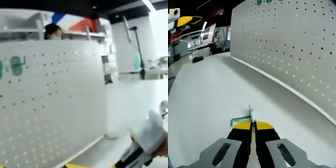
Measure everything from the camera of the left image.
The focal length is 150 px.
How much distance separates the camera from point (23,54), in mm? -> 327mm
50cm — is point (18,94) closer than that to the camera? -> yes
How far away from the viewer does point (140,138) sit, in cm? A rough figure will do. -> 28cm
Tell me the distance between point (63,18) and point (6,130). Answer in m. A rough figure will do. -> 4.12m
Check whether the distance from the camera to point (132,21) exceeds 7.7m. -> no
